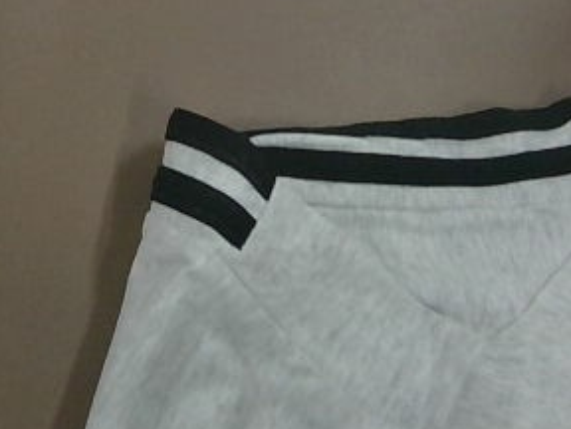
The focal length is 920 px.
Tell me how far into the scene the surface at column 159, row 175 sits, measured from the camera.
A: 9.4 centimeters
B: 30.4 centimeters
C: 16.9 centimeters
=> B
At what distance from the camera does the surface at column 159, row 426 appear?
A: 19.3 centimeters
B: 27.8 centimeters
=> B
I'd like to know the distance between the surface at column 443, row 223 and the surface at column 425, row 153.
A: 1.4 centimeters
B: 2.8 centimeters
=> B
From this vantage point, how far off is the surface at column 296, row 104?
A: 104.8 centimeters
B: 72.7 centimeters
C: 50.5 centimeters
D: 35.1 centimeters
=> D
